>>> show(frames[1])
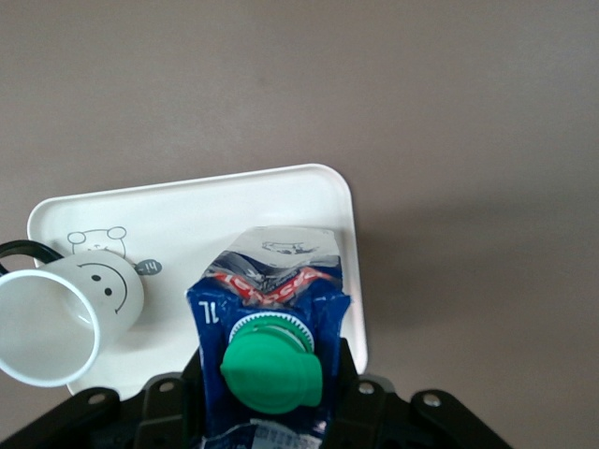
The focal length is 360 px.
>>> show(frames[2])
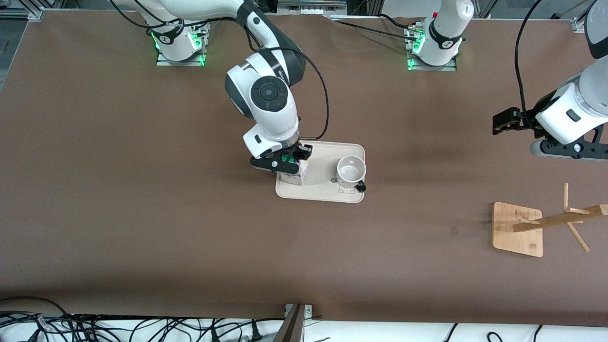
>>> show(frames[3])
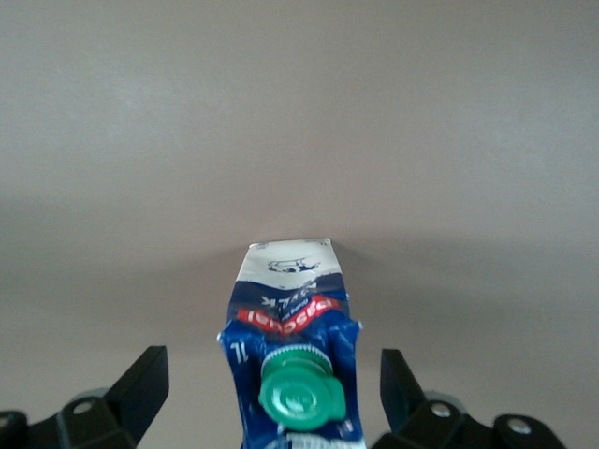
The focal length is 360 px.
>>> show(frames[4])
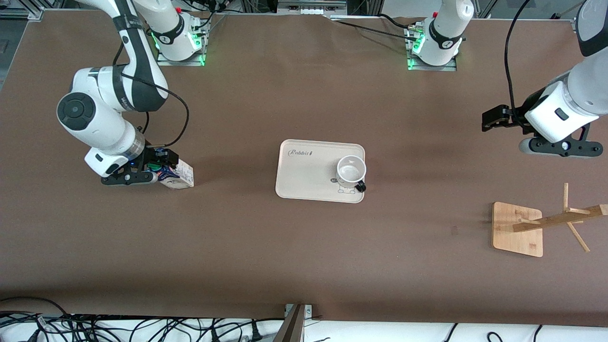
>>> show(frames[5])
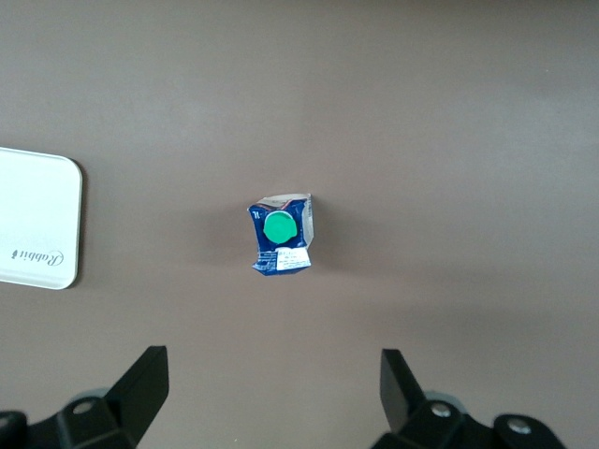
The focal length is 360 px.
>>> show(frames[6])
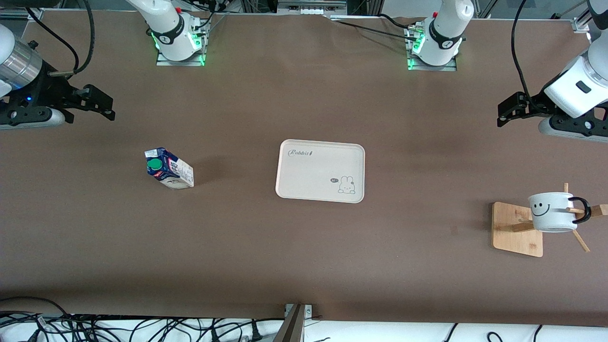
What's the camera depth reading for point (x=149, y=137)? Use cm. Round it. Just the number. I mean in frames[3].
32
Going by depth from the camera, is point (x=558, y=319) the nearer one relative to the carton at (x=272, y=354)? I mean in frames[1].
nope
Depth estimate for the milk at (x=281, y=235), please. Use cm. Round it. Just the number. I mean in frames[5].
38
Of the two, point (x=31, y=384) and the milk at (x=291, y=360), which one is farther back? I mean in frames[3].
point (x=31, y=384)
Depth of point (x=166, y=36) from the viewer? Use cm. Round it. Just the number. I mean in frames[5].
55
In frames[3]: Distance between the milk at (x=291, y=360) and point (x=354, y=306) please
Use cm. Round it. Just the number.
21
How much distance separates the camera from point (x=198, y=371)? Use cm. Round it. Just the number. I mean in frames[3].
35
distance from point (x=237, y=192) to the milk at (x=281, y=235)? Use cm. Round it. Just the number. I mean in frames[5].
22
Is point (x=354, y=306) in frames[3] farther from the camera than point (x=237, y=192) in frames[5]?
nope
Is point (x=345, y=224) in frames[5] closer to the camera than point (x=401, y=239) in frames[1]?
nope
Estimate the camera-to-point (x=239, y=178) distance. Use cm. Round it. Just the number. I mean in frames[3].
33
